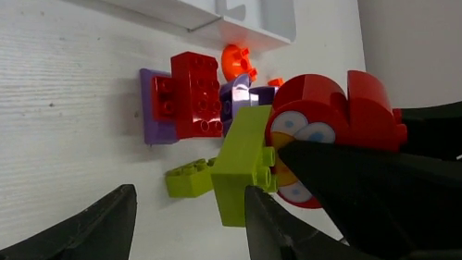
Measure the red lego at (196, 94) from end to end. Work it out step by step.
Real size ≈ 6.1 cm
Endpoints: (194, 53), (199, 136)
Size in the image = √((199 - 194)² + (136 - 53)²) = 83 px
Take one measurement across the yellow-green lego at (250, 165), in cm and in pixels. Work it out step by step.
Real size ≈ 2.9 cm
Endpoints: (211, 168), (273, 164)
Size in the image = √((273 - 211)² + (168 - 164)²) = 62 px
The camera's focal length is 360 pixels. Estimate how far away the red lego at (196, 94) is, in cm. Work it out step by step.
Depth = focal length · real size / size in the image = 360 · 6.1 / 83 = 26.5 cm
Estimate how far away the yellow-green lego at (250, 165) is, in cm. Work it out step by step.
Depth = focal length · real size / size in the image = 360 · 2.9 / 62 = 16.8 cm
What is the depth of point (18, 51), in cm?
23.1
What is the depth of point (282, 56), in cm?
47.6
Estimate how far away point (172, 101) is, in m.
0.27
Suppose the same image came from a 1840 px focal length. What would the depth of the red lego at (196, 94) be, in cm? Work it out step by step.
Depth = focal length · real size / size in the image = 1840 · 6.1 / 83 = 135.2 cm
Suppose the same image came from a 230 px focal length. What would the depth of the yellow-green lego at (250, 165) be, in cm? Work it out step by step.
Depth = focal length · real size / size in the image = 230 · 2.9 / 62 = 10.8 cm
